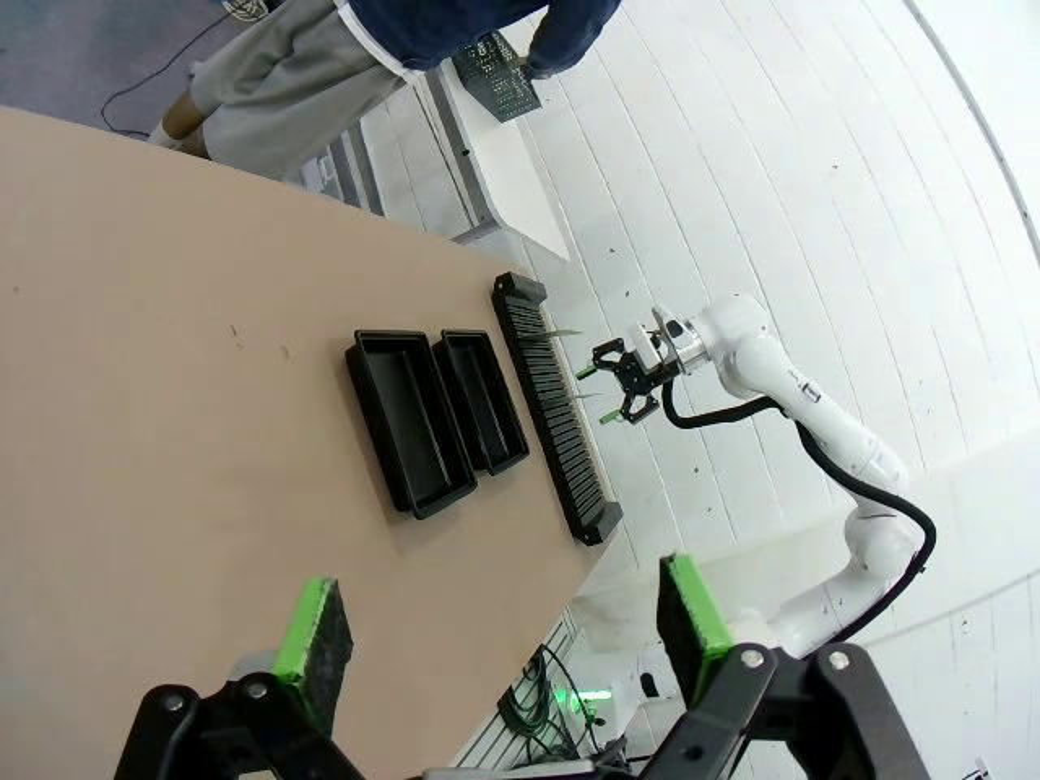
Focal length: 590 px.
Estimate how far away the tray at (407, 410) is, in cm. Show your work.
True span ≈ 18.9 cm
Edge pixels: (380, 332), (440, 509)
Apparent span = sqrt((440 - 380)^2 + (509 - 332)^2) = 187 px
Distance = focal length * true span / apparent span = 590 * 18.9 / 187 = 59.6 cm
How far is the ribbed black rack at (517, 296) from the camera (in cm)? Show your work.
True span ≈ 47.7 cm
Edge pixels: (510, 274), (602, 539)
Apparent span = sqrt((602 - 510)^2 + (539 - 274)^2) = 281 px
Distance = focal length * true span / apparent span = 590 * 47.7 / 281 = 100.2 cm
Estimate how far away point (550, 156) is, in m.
2.193
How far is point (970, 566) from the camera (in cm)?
160.9
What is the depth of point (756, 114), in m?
1.906
